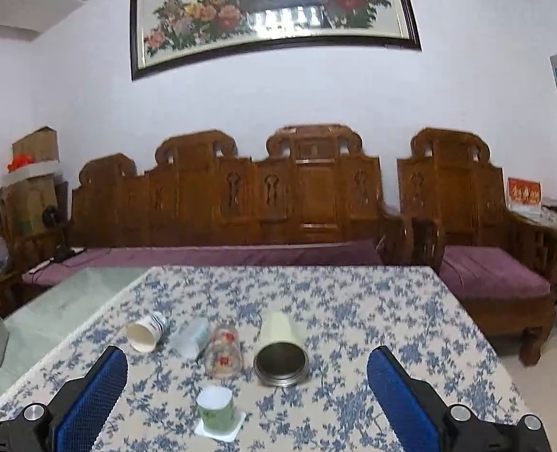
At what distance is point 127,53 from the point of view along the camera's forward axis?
1.651m

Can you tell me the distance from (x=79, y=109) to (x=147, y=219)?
1.121 m

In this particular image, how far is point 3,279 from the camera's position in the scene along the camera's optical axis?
4.216 feet

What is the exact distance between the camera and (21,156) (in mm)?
1631

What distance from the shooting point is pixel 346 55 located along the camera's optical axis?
149.2 cm

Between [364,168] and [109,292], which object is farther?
[364,168]

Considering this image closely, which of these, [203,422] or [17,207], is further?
[17,207]

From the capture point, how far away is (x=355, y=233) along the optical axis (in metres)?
1.555

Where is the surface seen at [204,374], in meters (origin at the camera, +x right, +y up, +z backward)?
(-0.131, -0.265, -0.474)

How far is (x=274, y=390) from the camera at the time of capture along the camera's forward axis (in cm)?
43.5

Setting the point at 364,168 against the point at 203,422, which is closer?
the point at 203,422

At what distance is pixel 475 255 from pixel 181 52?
202.5 centimetres

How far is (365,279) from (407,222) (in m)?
0.302

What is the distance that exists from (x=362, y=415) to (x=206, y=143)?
1631 mm

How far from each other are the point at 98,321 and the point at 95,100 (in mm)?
1851

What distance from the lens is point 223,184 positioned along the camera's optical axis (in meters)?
1.683

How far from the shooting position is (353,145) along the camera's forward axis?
1560 mm

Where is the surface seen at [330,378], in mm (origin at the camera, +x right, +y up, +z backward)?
(94, -255, -452)

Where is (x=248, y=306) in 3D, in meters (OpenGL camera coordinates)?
(-0.076, -0.201, -0.727)

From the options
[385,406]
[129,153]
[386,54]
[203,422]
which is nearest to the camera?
[385,406]

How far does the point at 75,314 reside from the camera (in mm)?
688

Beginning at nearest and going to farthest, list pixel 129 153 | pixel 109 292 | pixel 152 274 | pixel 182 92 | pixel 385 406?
pixel 385 406
pixel 109 292
pixel 152 274
pixel 182 92
pixel 129 153

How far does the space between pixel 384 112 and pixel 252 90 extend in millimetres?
755
